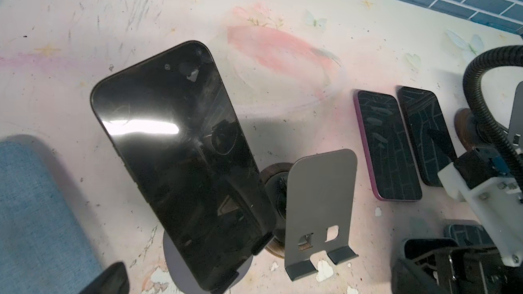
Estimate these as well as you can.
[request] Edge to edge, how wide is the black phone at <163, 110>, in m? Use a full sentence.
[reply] A grasp on the black phone at <163, 110> requires a jaw opening of about 0.069 m.
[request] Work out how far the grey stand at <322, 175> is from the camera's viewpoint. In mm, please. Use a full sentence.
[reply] The grey stand at <322, 175> is at a depth of 222 mm.
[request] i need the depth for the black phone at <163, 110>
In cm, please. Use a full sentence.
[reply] The z-distance from the camera to the black phone at <163, 110> is 15.2 cm.
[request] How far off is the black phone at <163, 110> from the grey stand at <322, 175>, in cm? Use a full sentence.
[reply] The straight-line distance between the grey stand at <322, 175> and the black phone at <163, 110> is 13.7 cm.
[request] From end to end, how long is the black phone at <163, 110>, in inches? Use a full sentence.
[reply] At its longest, the black phone at <163, 110> measures roughly 5.6 in.
